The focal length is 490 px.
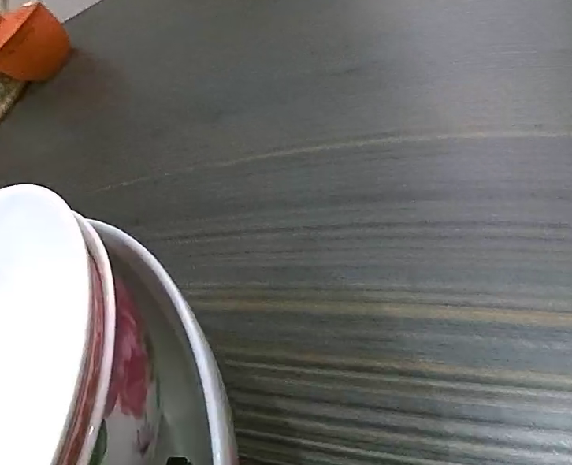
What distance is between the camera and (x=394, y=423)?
14.0cm

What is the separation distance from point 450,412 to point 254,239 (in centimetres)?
10.3

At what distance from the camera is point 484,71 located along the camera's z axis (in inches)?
7.67

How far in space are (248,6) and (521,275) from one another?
24.8 cm

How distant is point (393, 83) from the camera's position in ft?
0.701

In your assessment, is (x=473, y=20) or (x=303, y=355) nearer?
(x=303, y=355)

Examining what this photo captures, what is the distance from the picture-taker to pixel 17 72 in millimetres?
412

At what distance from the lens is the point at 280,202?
0.678ft

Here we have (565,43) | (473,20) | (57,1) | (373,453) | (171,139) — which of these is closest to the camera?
(373,453)

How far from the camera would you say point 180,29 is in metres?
0.338

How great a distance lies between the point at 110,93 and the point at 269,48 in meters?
0.133

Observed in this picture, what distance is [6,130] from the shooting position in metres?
0.425

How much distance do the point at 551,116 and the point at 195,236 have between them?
0.160 m

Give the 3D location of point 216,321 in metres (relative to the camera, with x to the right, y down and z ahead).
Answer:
(-0.027, 0.034, 0.189)

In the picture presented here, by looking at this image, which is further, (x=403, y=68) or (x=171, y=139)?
(x=171, y=139)

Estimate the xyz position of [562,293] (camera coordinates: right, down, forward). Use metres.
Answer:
(0.087, 0.013, 0.137)

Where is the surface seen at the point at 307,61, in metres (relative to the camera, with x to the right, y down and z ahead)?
(0.014, -0.090, 0.248)

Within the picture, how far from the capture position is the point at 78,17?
0.489 metres

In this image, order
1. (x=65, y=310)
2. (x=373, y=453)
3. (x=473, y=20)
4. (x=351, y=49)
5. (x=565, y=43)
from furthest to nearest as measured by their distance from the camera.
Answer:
(x=351, y=49), (x=473, y=20), (x=565, y=43), (x=373, y=453), (x=65, y=310)

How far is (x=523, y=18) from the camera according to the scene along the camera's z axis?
0.660ft

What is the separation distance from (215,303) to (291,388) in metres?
0.051

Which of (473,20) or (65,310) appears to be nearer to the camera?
(65,310)

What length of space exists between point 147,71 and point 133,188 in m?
0.112
